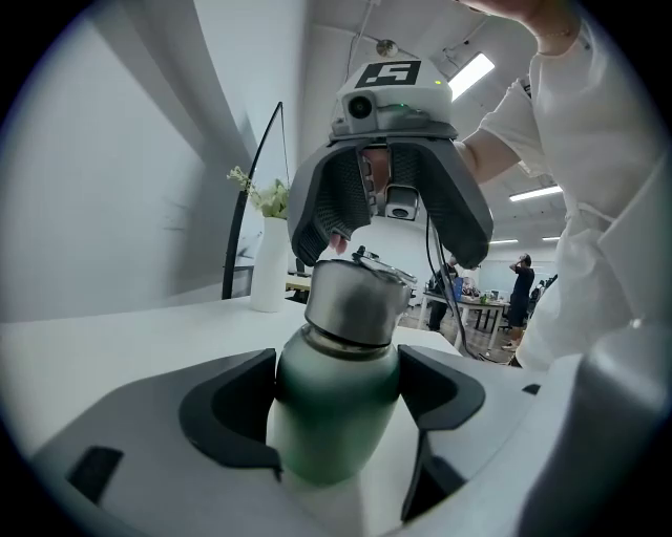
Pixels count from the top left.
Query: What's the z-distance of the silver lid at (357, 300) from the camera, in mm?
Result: 75
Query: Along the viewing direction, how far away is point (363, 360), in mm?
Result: 77
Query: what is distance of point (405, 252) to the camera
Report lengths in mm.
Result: 4746
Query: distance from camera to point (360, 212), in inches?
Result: 6.2
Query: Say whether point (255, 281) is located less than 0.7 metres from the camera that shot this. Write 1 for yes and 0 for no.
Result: 1
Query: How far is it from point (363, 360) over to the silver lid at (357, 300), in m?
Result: 0.034
